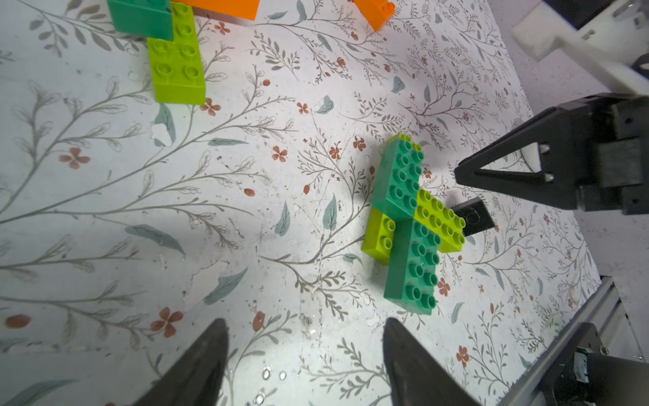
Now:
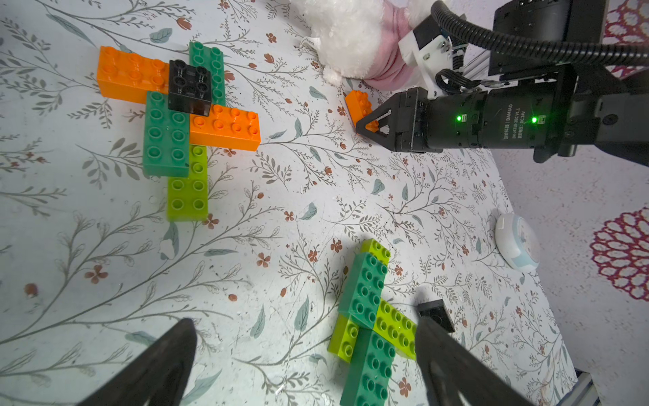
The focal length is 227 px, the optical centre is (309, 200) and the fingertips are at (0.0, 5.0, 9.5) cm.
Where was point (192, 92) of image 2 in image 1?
out of view
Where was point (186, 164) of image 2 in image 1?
[169, 13]
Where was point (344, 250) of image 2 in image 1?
[368, 149]
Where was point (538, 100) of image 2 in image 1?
out of view
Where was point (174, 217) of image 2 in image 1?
[164, 98]
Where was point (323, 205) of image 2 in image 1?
[340, 100]
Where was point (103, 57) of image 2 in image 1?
out of view
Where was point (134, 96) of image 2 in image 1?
out of view
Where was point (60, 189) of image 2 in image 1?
[4, 52]
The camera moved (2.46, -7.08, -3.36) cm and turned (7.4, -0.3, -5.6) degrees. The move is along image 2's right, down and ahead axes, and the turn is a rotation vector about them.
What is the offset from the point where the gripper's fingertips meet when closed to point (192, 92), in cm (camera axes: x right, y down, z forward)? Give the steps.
Match in image 1: out of view, so can't triangulate
Depth ≈ 19.3 cm
Right of the camera ≈ -9.9 cm
Down from the camera ≈ -8.6 cm
From the fingertips = (right, down, depth) - fingertips = (-9.9, -8.6, 19.3) - (0.0, 5.0, 9.5) = (-9.9, -13.6, 9.8) cm
Between the fingers? no
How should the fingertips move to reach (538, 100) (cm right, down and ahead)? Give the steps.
Match in image 1: out of view, so can't triangulate
Depth ≈ 20.0 cm
Right of the camera ≈ 20.3 cm
Down from the camera ≈ -8.2 cm
From the fingertips = (right, down, depth) - fingertips = (20.3, -8.2, 20.0) - (0.0, 5.0, 9.5) = (20.3, -13.2, 10.5) cm
Between the fingers? no
